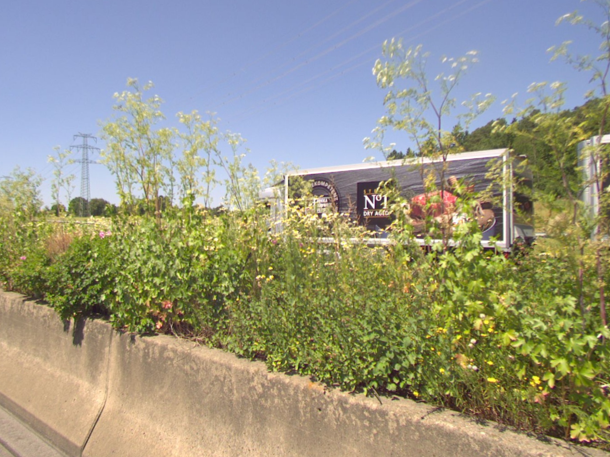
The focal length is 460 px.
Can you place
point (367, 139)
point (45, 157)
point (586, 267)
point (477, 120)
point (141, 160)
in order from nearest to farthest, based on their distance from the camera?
point (586, 267), point (477, 120), point (367, 139), point (141, 160), point (45, 157)

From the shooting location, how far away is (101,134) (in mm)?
3370

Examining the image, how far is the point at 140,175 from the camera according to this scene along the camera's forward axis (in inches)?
131

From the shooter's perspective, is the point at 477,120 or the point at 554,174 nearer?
the point at 554,174

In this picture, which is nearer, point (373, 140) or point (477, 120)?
point (477, 120)

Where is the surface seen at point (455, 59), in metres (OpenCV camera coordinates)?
(0.73, -0.80, 2.29)

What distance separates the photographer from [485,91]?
8.42 ft

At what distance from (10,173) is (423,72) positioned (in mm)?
7283

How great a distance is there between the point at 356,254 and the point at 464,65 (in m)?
1.17

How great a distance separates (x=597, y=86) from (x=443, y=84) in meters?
0.76

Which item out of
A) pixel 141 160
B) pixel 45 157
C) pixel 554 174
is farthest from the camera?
pixel 45 157

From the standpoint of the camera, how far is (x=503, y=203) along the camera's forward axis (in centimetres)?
183

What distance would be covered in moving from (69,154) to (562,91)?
3.53 meters

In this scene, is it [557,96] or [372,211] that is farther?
[372,211]

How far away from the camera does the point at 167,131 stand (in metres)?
3.50

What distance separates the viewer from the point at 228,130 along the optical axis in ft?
11.5

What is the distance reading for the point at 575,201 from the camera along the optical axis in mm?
1832

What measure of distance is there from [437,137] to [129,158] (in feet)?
7.68

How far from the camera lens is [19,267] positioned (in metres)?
3.88

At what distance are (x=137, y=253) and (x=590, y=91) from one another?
112 inches

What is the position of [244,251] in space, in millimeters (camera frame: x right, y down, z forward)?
(-400, 146, 2946)

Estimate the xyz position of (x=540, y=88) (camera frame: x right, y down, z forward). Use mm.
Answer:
(921, -537, 1881)

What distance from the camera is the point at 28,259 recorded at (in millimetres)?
3858
